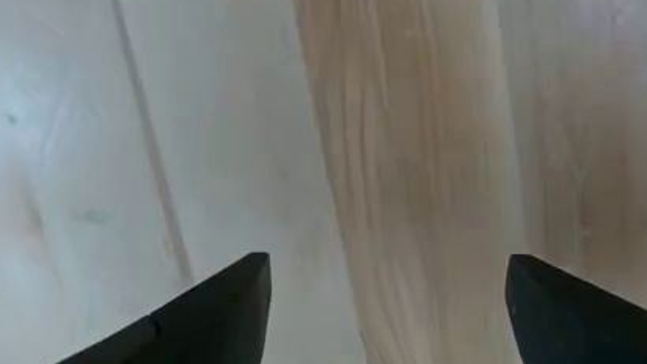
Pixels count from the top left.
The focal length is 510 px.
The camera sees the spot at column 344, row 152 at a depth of 0.120 meters.
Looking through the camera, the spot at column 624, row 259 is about 0.110 meters away.
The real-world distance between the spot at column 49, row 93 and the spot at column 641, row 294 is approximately 0.155 meters.
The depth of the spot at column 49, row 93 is 0.138 meters.
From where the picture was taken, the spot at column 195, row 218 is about 0.135 meters away.
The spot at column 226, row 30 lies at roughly 0.121 meters from the camera.
